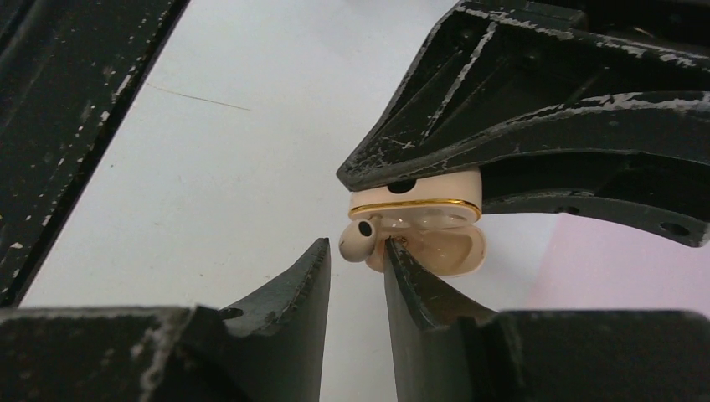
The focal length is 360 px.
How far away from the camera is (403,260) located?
112mm

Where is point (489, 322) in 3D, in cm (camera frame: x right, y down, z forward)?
(1.5, 1.3, 4.0)

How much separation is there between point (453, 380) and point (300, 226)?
0.30 meters

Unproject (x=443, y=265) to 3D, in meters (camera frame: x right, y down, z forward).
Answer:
(0.034, 0.025, 0.143)

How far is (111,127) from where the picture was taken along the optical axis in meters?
0.24

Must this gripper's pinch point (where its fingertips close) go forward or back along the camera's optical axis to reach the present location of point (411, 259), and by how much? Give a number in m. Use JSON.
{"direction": "back", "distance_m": 0.035}

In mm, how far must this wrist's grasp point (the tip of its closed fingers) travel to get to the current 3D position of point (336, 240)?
232

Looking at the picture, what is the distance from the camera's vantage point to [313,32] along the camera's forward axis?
32.0 centimetres

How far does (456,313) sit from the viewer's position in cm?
7.3

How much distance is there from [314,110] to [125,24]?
0.507 feet

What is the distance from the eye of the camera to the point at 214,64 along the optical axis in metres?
0.28

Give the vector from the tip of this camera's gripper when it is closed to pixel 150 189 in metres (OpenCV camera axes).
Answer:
(-0.153, -0.027, 0.115)

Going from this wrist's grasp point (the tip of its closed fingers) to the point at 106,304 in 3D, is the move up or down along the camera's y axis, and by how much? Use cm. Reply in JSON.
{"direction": "down", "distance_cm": 5.7}

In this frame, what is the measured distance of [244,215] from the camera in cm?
31.3

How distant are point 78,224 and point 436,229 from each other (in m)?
0.24

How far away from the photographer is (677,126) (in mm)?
88

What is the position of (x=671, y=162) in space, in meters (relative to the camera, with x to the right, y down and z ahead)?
(0.099, -0.013, 0.113)

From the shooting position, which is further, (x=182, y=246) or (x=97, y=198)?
(x=182, y=246)

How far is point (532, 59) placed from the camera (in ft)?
0.39

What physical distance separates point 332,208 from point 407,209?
238 millimetres

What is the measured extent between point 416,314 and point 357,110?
0.32 metres

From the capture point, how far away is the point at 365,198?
144 millimetres

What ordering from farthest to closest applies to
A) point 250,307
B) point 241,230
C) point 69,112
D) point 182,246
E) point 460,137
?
point 241,230 → point 182,246 → point 69,112 → point 460,137 → point 250,307

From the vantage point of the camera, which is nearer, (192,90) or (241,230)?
(192,90)

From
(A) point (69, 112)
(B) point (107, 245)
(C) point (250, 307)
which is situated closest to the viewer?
(C) point (250, 307)

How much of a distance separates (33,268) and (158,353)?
11.00 inches

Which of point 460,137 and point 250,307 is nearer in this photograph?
point 250,307
